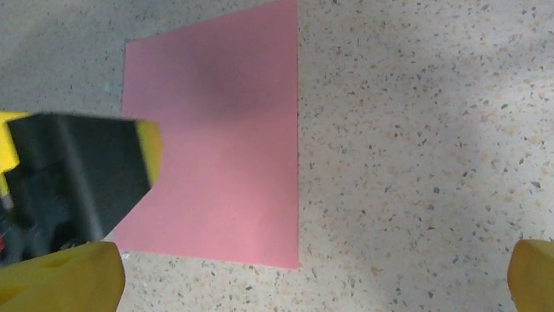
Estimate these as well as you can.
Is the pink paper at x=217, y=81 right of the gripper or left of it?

left

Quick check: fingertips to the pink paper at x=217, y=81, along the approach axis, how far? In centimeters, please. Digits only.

23.0

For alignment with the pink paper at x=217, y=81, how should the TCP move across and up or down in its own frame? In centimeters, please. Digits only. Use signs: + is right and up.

[-7.6, -4.4]

